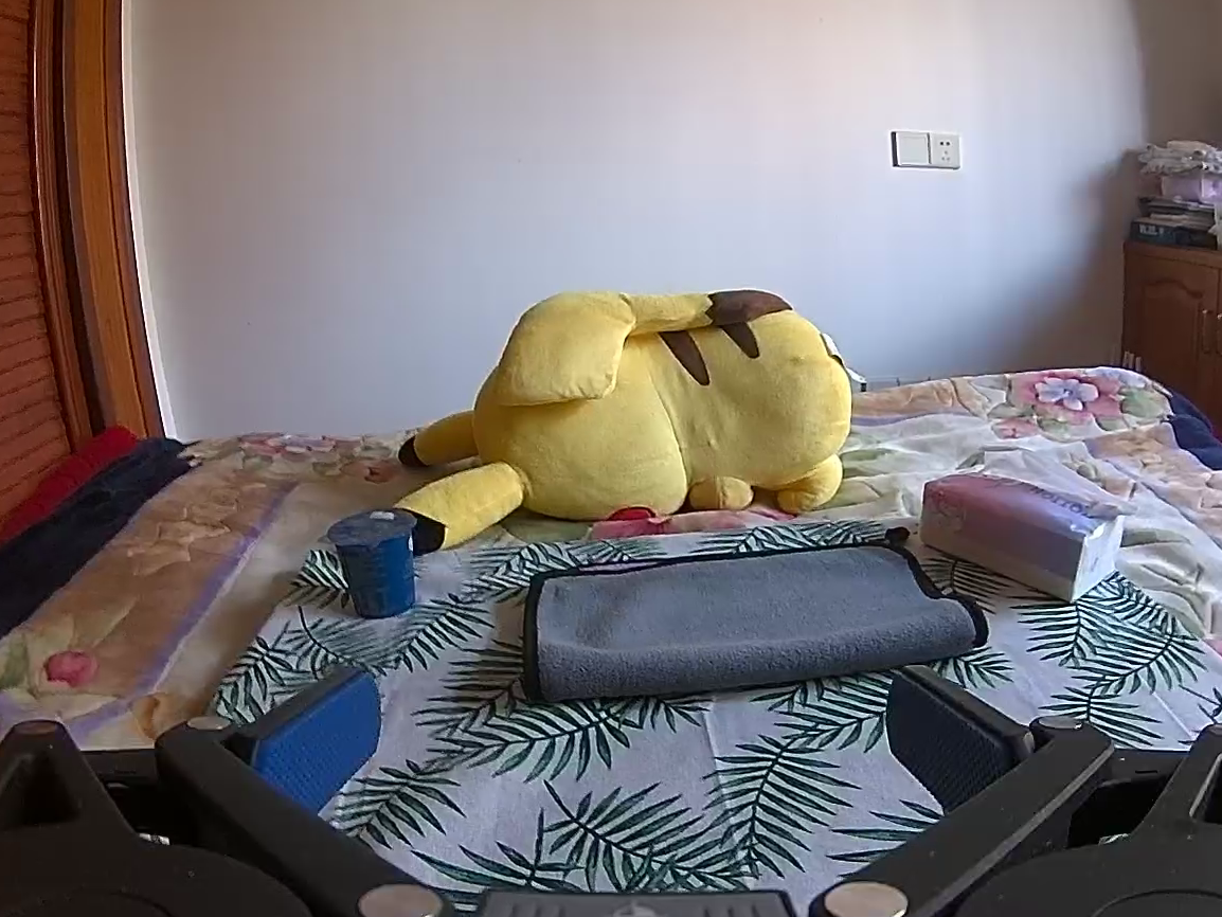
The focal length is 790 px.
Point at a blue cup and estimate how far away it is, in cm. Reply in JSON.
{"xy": [373, 565], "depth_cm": 53.9}
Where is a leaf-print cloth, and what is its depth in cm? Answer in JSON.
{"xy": [632, 775], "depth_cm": 38.7}
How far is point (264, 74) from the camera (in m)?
1.480
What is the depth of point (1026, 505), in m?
0.544
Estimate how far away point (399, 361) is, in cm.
173.6
